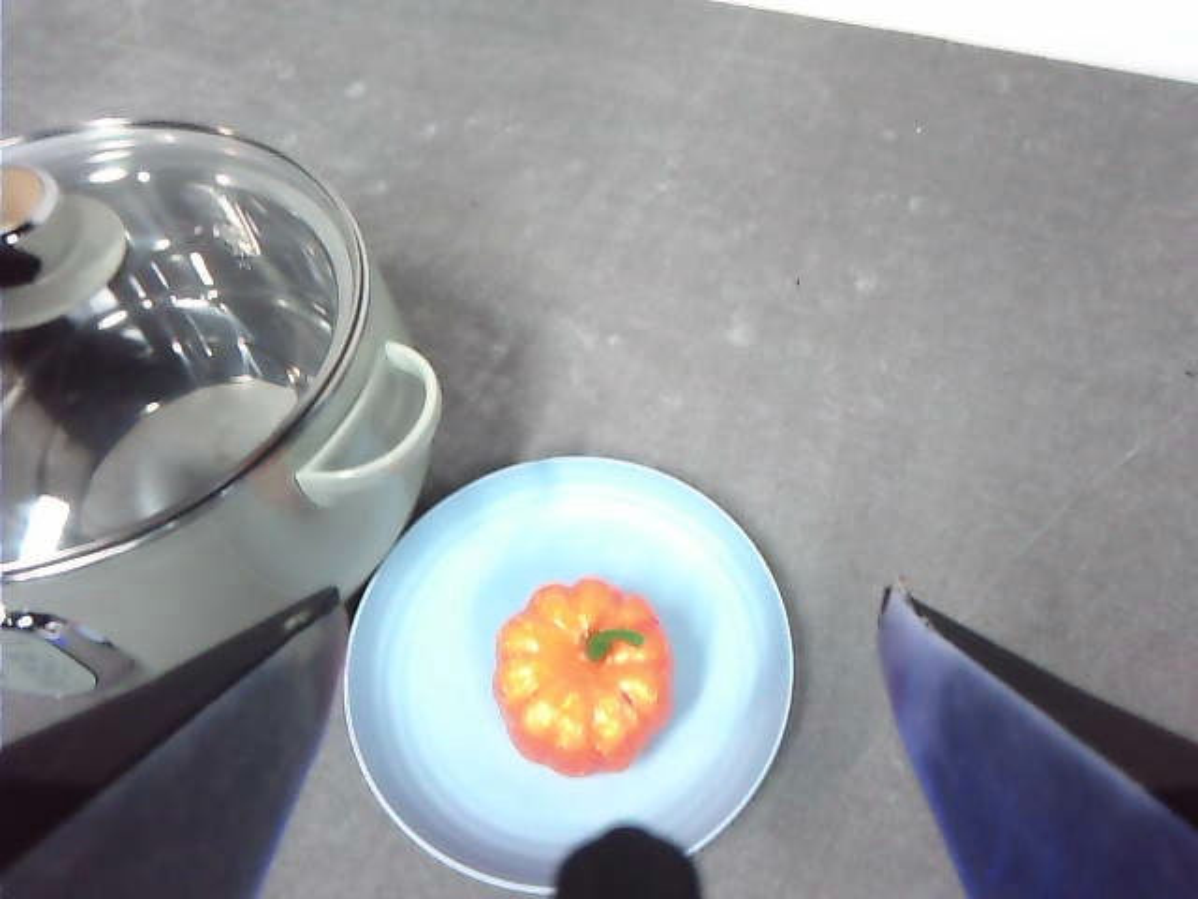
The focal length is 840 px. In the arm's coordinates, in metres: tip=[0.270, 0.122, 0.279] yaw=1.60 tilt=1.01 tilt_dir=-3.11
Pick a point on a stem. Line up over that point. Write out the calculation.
Stem: pixel (601, 641)
Where the gripper would land: (607, 895)
Error right in the picture: about -0.004 m
Error up in the picture: about 0.078 m
Picture right, in the arm's axes = (cos(yaw), sin(yaw)) = (cos(1.60), sin(1.60)) = (-0.029, 1.000)
Picture up, in the arm's axes = (-sin(yaw), cos(yaw)) = (-1.000, -0.029)
Move = error right * picture right + error up * picture up = -0.004 * (-0.029, 1.000) + 0.078 * (-1.000, -0.029) = (-0.078, -0.006) m
Target = tip + move = (0.270, 0.122) + (-0.078, -0.006) = (0.192, 0.116) m
Length of the move = sqrt((-0.078)^2 + (-0.006)^2) = 0.078 m
Lined up to begin with (within 0.02 m)? 0.078 >= 0.02, so no
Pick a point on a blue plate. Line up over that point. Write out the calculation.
Blue plate: pixel (530, 525)
Where the gripper would land: (607, 895)
Error right in the picture: about -0.041 m
Error up in the picture: about 0.165 m
Picture right, in the arm's axes = (cos(yaw), sin(yaw)) = (cos(1.60), sin(1.60)) = (-0.029, 1.000)
Picture up, in the arm's axes = (-sin(yaw), cos(yaw)) = (-1.000, -0.029)
Move = error right * picture right + error up * picture up = -0.041 * (-0.029, 1.000) + 0.165 * (-1.000, -0.029) = (-0.164, -0.046) m
Target = tip + move = (0.270, 0.122) + (-0.164, -0.046) = (0.106, 0.076) m
Length of the move = sqrt((-0.164)^2 + (-0.046)^2) = 0.170 m
Lined up to begin with (within 0.02 m)? 0.170 >= 0.02, so no
